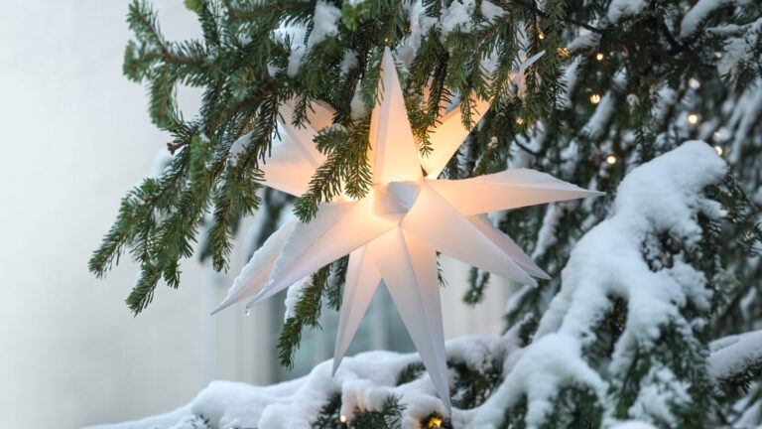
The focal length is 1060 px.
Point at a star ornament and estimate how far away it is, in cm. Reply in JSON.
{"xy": [394, 224], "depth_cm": 154.2}
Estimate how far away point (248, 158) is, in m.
1.556
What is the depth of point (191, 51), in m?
1.424
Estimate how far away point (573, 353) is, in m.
1.674
